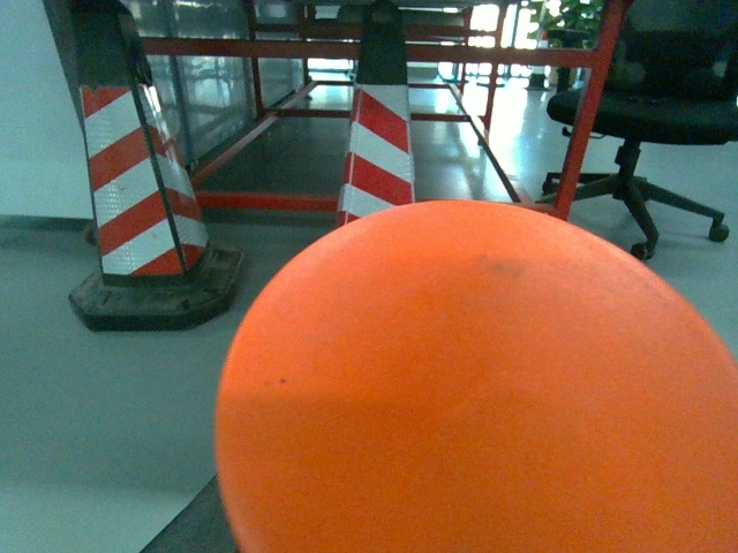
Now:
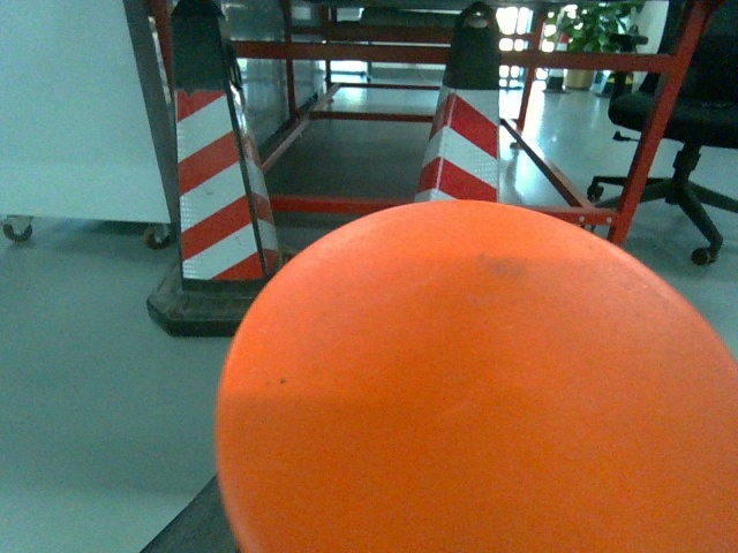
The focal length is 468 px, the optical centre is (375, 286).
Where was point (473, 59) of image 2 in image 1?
[379, 54]
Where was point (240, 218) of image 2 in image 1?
[155, 213]
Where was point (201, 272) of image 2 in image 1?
[119, 267]
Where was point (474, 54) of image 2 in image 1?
[380, 49]
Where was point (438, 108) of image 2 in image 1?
[353, 104]
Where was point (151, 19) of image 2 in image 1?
hidden
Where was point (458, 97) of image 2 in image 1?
[364, 92]
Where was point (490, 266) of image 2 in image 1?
moved
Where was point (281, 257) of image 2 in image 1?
[212, 253]
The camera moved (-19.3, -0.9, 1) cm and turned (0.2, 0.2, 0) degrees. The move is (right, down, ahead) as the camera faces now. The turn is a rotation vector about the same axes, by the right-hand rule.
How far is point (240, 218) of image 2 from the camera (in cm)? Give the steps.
Match in image 1: (155, 213)
Lens distortion: small
Corrected for the turn = (155, 213) rotated by (-0.2, -0.2, 0) degrees = (153, 215)
Shift in x = 153 - 240 = -87 px
Pixels from centre = 153 - 375 = -222 px
Depth = (focal length * move right - pixels from centre * move ahead) / shift = (468 * (-19.3) - (-222) * 1) / (-87) = (-9032.4 - (-222)) / (-87) = -8810.4 / (-87) = 101.3 cm
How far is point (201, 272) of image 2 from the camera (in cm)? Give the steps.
Match in image 1: (119, 267)
Lens distortion: small
Corrected for the turn = (119, 267) rotated by (-0.2, -0.2, 0) degrees = (117, 269)
Shift in x = 117 - 201 = -84 px
Pixels from centre = 117 - 375 = -258 px
Depth = (focal length * move right - pixels from centre * move ahead) / shift = (468 * (-19.3) - (-258) * 1) / (-84) = (-9032.4 - (-258)) / (-84) = -8774.4 / (-84) = 104.5 cm
